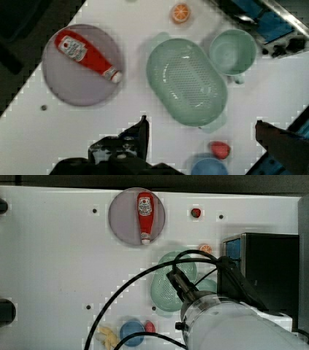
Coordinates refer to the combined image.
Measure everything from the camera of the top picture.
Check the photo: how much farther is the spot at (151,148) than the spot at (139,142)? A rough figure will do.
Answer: Estimated 0.49 m.
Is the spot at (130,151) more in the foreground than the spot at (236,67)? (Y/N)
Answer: Y
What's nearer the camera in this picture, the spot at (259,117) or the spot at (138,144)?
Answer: That's the spot at (138,144).
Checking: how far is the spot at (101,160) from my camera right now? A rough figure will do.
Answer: Looks like 0.10 m.
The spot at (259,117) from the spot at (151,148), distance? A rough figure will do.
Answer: They're about 0.31 m apart.
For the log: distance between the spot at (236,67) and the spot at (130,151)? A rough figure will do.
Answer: Around 0.52 m.
